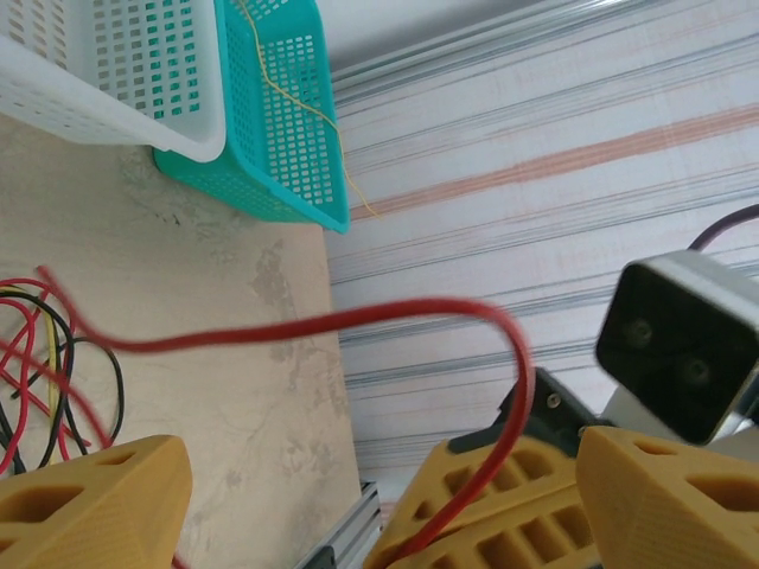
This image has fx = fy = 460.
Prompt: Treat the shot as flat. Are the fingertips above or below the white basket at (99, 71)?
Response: below

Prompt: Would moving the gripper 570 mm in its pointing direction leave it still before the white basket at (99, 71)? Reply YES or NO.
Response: NO

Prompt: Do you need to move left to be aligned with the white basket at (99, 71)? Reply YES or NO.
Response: YES

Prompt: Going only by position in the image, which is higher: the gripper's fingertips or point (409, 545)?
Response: the gripper's fingertips

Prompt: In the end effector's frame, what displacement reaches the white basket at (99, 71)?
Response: left by 217 mm, up by 63 mm and forward by 320 mm

